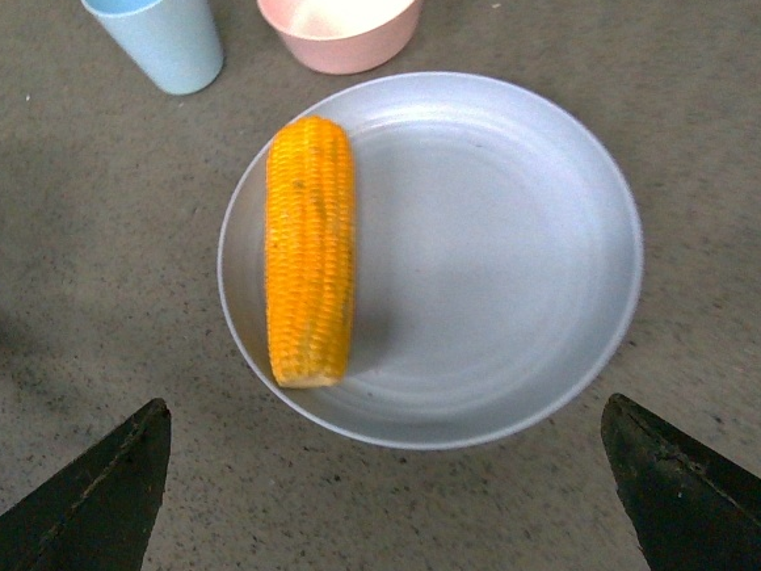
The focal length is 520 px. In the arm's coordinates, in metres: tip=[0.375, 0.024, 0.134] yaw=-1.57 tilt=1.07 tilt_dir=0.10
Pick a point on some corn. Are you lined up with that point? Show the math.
Corn: at (310, 202)
Spot straight below the gripper: (422, 525)
Gap right in the picture ≈ -0.046 m
Gap up in the picture ≈ 0.149 m
Picture right, in the arm's axes = (cos(yaw), sin(yaw)) = (cos(-1.57), sin(-1.57)) = (0.001, -1.000)
Picture up, in the arm's axes = (-sin(yaw), cos(yaw)) = (1.000, 0.001)
Move = gap right × picture right + gap up × picture up = -0.046 × (0.001, -1.000) + 0.149 × (1.000, 0.001) = (0.149, 0.046) m
Target = tip + move = (0.375, 0.024) + (0.149, 0.046) = (0.524, 0.070) m
Length of the move = √(0.149² + 0.046²) = 0.156 m
Lined up (within 0.02 m)? 0.156 ≥ 0.02, so no
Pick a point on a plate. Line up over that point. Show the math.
Plate: at (500, 229)
Spot straight below the gripper: (422, 525)
Gap right in the picture ≈ 0.056 m
Gap up in the picture ≈ 0.152 m
Picture right, in the arm's axes = (cos(yaw), sin(yaw)) = (cos(-1.57), sin(-1.57)) = (0.001, -1.000)
Picture up, in the arm's axes = (-sin(yaw), cos(yaw)) = (1.000, 0.001)
Move = gap right × picture right + gap up × picture up = 0.056 × (0.001, -1.000) + 0.152 × (1.000, 0.001) = (0.152, -0.056) m
Target = tip + move = (0.375, 0.024) + (0.152, -0.056) = (0.527, -0.032) m
Length of the move = √(0.152² + (-0.056)²) = 0.162 m
Lined up already (within 0.02 m)? 0.162 ≥ 0.02, so no
